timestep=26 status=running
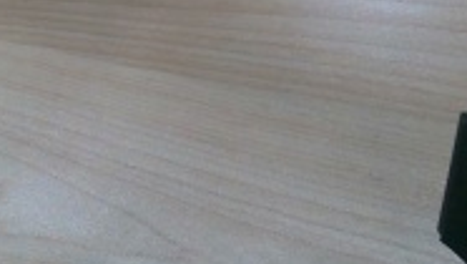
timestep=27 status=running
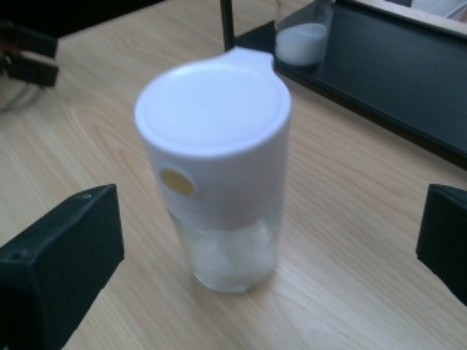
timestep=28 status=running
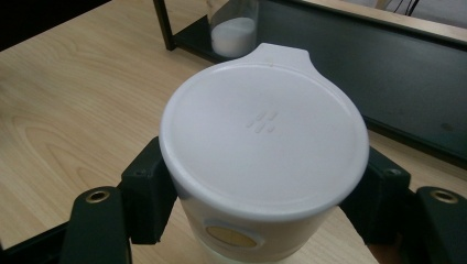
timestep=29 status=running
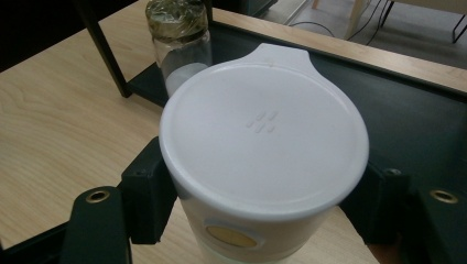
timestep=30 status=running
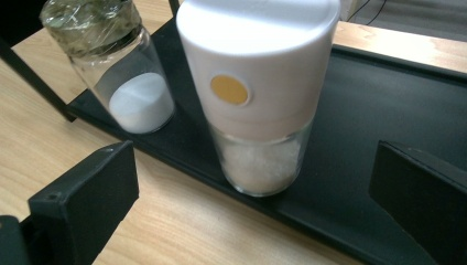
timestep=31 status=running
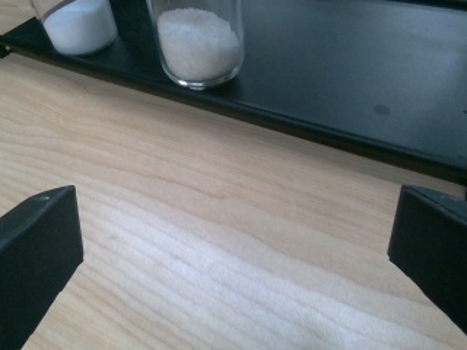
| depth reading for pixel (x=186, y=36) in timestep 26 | 162 mm. |
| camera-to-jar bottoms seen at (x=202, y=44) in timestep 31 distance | 192 mm. |
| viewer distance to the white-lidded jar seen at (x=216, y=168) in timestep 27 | 106 mm. |
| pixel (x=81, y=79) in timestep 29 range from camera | 340 mm. |
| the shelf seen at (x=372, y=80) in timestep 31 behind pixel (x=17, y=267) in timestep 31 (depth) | 162 mm. |
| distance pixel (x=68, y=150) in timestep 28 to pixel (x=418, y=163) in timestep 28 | 330 mm. |
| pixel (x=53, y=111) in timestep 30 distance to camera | 265 mm. |
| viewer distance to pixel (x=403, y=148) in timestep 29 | 244 mm. |
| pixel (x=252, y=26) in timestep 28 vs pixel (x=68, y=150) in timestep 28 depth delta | 48 mm. |
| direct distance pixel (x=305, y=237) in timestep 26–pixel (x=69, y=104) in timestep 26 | 71 mm. |
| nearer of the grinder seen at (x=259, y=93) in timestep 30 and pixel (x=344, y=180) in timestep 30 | The grinder seen at (x=259, y=93) in timestep 30. |
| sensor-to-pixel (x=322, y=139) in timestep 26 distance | 143 mm. |
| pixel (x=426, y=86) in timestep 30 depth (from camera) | 223 mm. |
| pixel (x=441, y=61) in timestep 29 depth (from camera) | 1450 mm. |
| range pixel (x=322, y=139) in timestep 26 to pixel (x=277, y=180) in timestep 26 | 16 mm. |
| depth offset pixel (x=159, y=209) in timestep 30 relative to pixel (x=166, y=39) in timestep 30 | -118 mm. |
